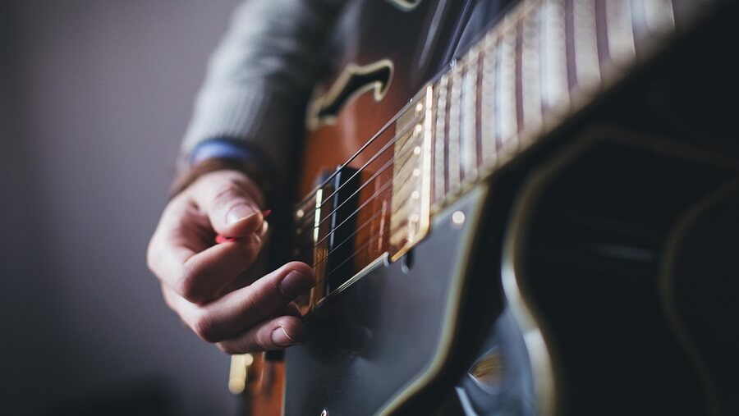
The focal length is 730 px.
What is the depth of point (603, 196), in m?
0.313
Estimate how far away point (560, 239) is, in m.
0.320
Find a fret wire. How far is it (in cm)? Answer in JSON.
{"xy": [488, 100], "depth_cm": 29.1}
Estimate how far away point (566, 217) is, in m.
0.317
